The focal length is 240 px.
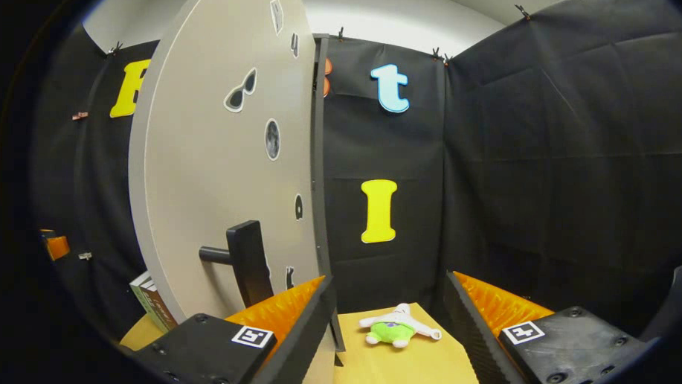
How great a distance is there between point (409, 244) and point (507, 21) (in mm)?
2160

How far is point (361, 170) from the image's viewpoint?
1008mm

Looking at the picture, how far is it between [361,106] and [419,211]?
2.029 feet

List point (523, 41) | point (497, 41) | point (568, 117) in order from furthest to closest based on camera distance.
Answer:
point (497, 41), point (523, 41), point (568, 117)

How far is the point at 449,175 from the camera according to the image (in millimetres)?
1081

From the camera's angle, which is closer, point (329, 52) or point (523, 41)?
point (523, 41)

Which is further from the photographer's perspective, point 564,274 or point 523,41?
point 523,41

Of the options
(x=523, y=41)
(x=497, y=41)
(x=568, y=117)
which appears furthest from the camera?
(x=497, y=41)

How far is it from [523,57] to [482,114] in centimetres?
35.3

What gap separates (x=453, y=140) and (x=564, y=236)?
741 millimetres

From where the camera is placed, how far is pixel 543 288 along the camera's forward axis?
0.538 m

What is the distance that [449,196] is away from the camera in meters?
1.084

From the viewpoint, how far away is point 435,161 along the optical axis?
3.614 ft

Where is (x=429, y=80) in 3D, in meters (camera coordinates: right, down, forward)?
(0.452, -0.673, 1.069)

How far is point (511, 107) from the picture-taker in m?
0.685

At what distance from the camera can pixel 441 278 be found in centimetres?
112.1

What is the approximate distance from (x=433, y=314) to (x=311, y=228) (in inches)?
46.35

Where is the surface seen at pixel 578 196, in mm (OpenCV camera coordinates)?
(693, 42, 441)

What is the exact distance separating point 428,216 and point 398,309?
0.547 meters

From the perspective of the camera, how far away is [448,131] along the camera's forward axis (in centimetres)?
107.2

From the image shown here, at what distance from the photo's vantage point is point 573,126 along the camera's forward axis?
0.439 metres

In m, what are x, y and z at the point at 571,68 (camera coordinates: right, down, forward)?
(0.715, -0.437, 0.379)

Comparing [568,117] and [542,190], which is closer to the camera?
[568,117]
